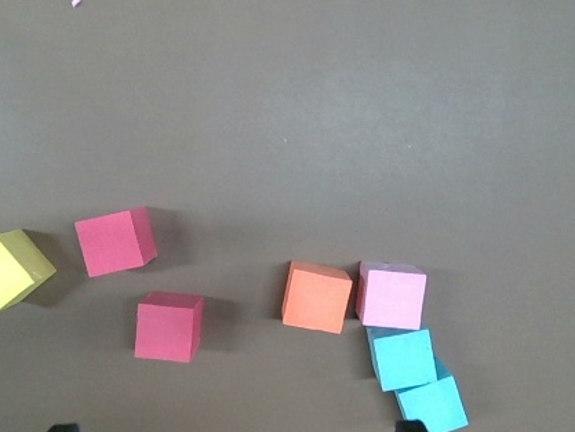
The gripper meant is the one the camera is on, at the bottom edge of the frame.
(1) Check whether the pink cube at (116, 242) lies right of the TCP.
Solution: No.
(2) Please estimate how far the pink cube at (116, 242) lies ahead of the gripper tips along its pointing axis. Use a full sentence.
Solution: The axial distance from the jaws to the pink cube at (116, 242) is 388 millimeters.
